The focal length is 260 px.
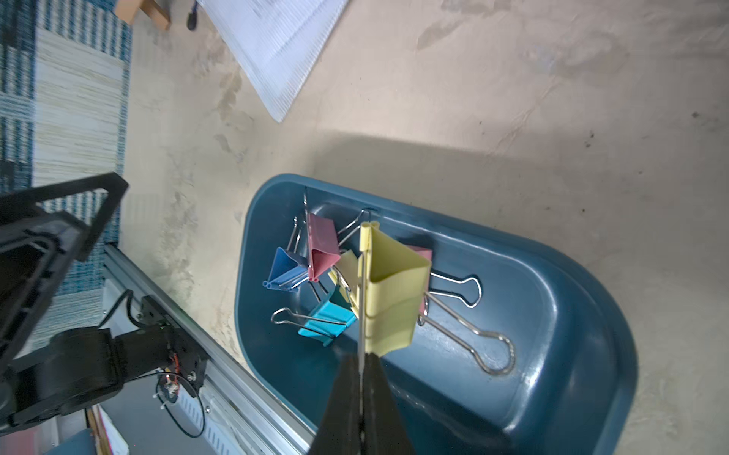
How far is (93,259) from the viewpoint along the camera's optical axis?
56.6 centimetres

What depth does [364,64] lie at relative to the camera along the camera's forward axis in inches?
9.09

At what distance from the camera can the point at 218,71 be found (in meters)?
0.344

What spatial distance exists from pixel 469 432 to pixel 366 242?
17.2cm

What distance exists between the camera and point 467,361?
0.193m

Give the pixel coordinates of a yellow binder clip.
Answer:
[393, 291]

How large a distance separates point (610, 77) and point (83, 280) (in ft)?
2.899

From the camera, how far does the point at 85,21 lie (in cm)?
46.4

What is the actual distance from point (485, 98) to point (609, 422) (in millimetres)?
178

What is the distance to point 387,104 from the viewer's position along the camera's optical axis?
220 mm

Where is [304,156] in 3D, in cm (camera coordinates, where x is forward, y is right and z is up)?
(27.1, -5.9, 6.8)

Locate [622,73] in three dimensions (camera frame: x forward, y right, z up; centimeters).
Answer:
(14.7, 15.1, 8.1)

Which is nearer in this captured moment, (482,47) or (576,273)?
(576,273)

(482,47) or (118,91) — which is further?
(118,91)

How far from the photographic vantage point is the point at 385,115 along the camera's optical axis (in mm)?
222

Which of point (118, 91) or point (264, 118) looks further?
point (118, 91)

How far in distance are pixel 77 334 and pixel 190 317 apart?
0.123m

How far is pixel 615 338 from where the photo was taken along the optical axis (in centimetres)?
10.2
